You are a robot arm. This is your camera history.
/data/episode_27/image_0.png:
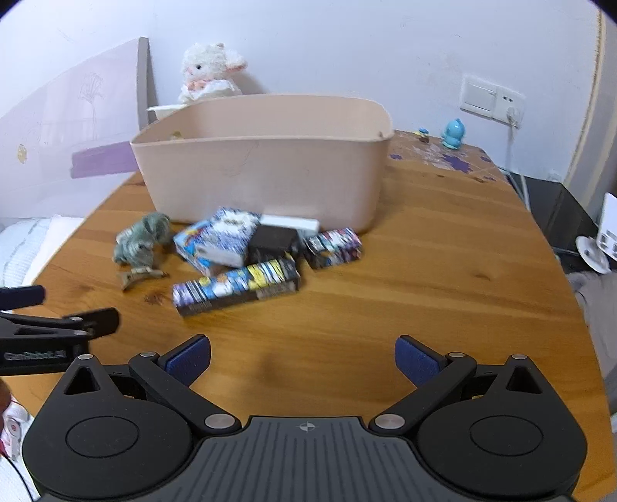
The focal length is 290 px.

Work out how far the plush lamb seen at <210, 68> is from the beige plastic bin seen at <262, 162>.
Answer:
Approx. 41.8 centimeters
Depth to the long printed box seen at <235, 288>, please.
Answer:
Approx. 23.9 centimeters
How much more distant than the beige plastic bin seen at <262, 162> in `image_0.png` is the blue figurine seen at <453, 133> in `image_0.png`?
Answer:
Approx. 25.9 centimeters
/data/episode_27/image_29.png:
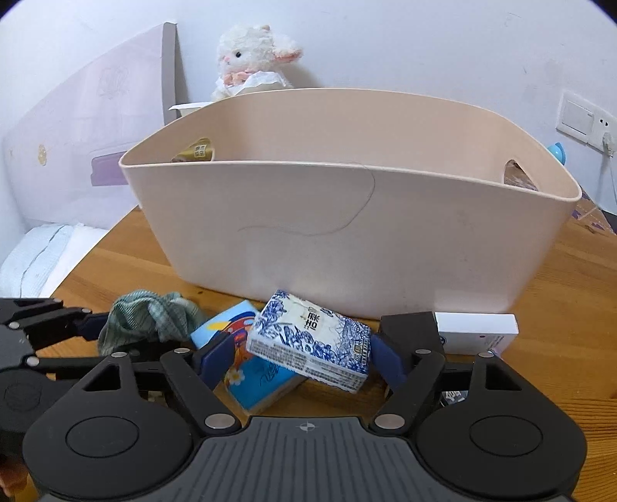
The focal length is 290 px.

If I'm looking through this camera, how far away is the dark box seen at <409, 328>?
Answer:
Approx. 15.2 centimeters
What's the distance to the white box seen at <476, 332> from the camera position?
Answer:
Approx. 14.8 centimeters
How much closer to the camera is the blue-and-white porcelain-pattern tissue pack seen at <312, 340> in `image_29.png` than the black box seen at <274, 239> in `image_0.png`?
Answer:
13.3 centimeters
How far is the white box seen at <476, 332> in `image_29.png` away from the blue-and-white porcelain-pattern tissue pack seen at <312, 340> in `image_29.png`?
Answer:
Approx. 9.9 centimeters
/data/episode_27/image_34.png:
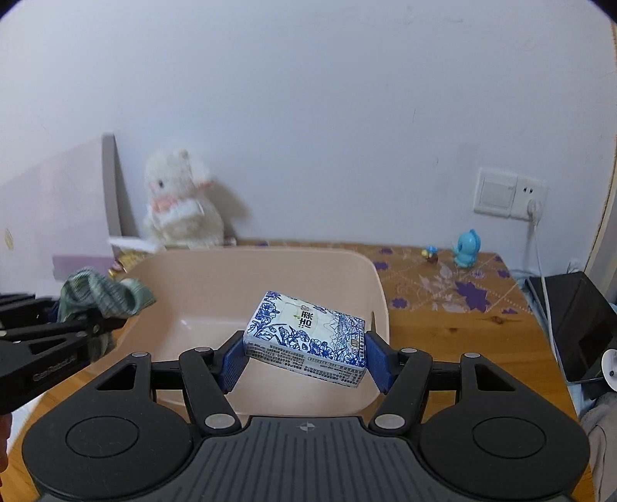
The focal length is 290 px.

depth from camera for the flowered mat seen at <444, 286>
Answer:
Approx. 44.8 centimeters
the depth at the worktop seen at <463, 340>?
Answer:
Approx. 34.7 centimeters
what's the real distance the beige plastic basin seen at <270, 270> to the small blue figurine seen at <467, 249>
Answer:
Approx. 35.9 centimeters
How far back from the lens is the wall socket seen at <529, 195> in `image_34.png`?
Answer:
Approx. 44.2 centimeters
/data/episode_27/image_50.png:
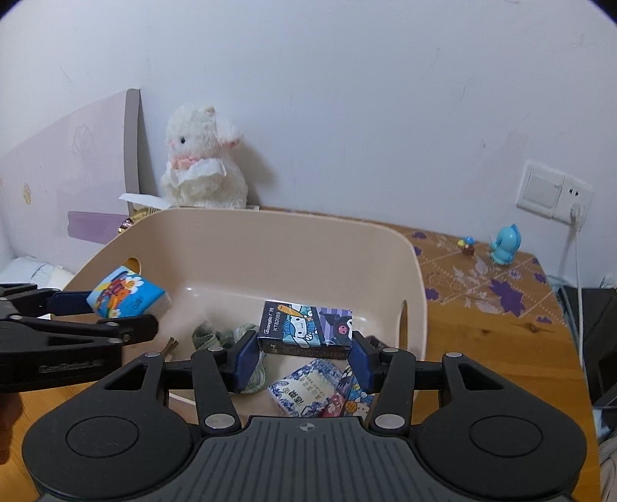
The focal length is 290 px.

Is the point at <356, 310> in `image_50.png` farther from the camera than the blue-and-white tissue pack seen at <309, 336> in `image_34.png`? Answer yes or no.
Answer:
Yes
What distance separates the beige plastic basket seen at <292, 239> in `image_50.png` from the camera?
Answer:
Approx. 30.0 centimeters
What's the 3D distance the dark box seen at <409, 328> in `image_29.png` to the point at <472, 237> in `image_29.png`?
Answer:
Approx. 6.2 centimeters
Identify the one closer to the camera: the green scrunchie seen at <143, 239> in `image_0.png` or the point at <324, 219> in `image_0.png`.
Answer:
The green scrunchie seen at <143, 239> in `image_0.png`
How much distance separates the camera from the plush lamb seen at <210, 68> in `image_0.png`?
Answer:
Approx. 47.1 centimeters
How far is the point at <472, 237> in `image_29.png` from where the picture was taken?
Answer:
Approx. 11.7 centimeters
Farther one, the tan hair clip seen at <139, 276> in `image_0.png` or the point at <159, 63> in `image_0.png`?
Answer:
The point at <159, 63> in `image_0.png`
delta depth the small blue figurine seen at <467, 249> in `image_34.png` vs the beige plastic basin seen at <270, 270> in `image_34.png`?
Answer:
Approx. 12.3 centimeters
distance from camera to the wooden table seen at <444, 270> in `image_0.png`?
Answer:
Approx. 28.5 centimeters
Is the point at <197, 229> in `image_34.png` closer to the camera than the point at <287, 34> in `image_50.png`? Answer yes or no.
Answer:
No
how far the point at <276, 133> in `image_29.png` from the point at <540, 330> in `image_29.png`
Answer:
Approx. 32.8 centimeters
